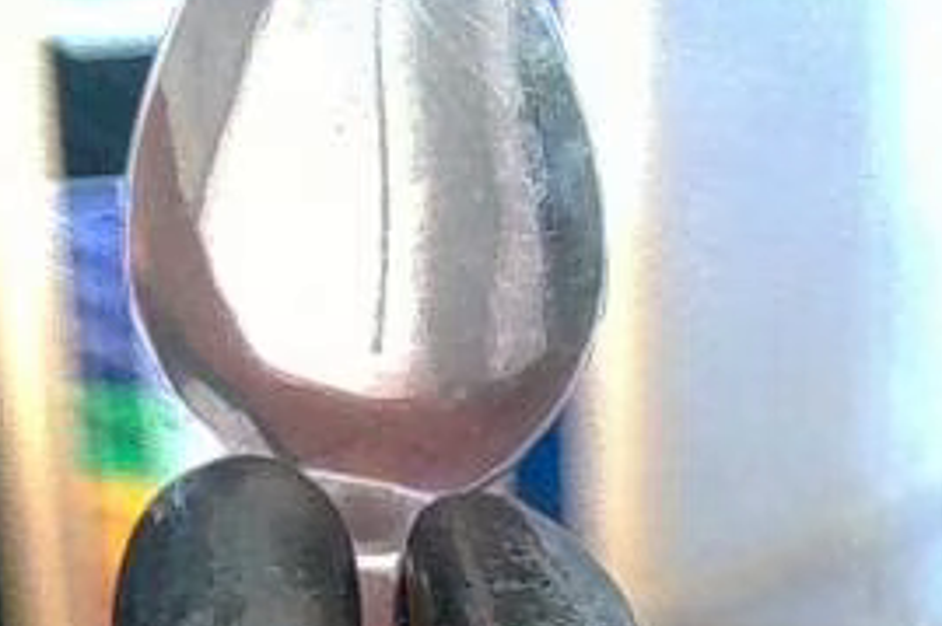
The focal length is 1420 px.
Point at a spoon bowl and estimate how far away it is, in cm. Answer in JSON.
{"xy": [362, 169], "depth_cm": 11.1}
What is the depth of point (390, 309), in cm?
11.1
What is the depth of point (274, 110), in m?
0.113
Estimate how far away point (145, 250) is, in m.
0.118
